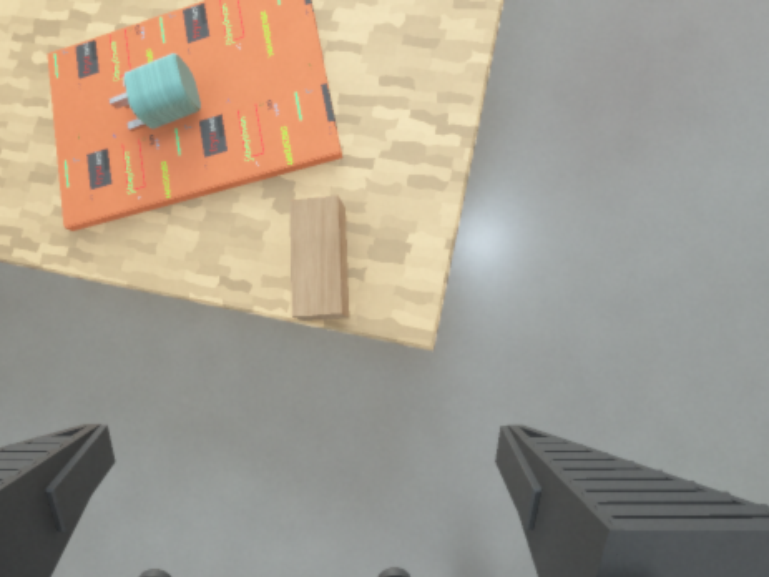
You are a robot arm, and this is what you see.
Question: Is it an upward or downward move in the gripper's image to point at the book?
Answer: up

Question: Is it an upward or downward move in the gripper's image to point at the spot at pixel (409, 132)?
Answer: up

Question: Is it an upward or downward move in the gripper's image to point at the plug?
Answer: up

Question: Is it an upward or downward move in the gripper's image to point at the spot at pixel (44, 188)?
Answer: up

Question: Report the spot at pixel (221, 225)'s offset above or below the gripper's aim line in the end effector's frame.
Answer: up by 0.003 m

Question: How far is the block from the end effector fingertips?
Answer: 0.232 m

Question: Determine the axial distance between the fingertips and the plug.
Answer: 0.304 m

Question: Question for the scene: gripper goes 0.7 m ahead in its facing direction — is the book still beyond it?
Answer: no

